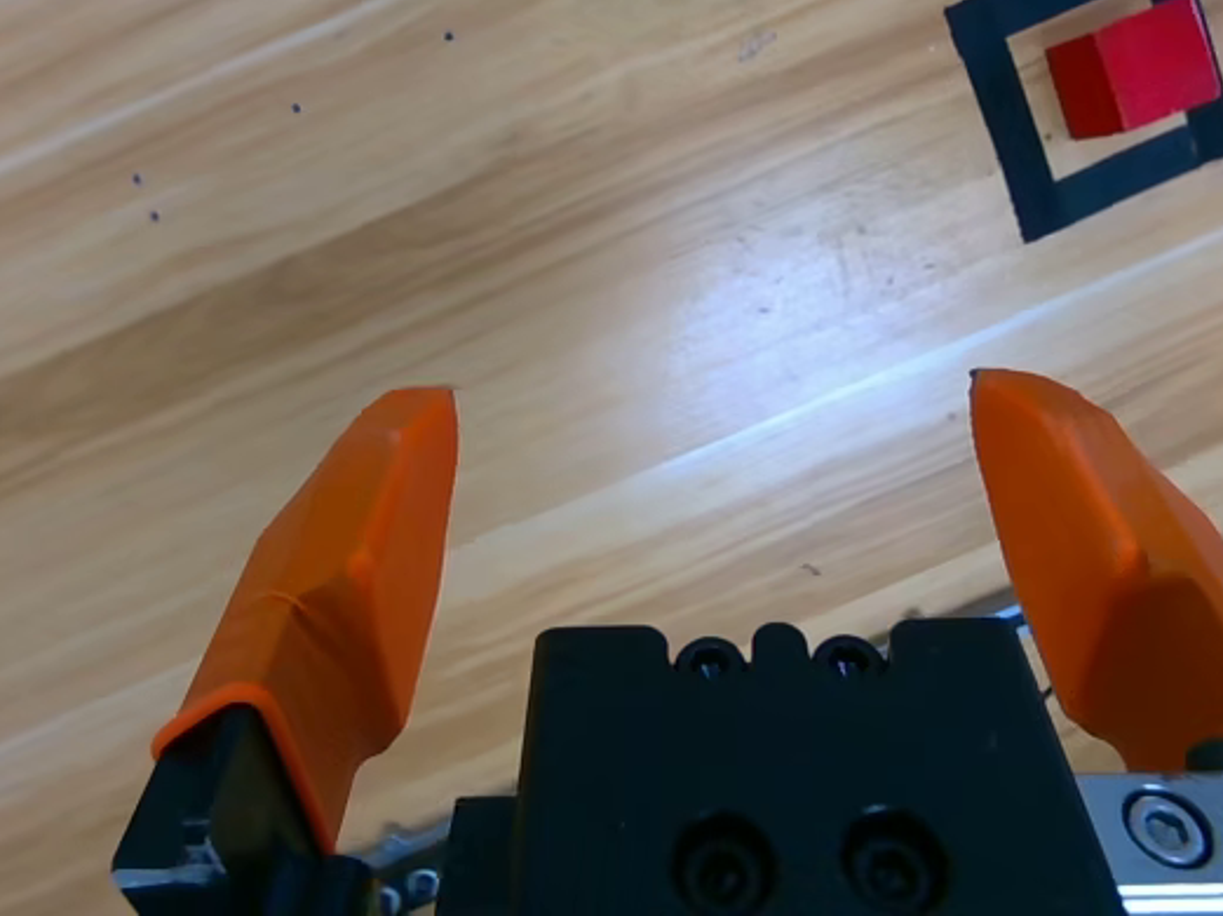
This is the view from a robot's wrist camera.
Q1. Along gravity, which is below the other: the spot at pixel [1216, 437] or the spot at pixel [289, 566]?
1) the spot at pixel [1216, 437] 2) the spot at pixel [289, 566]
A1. 1) the spot at pixel [1216, 437]

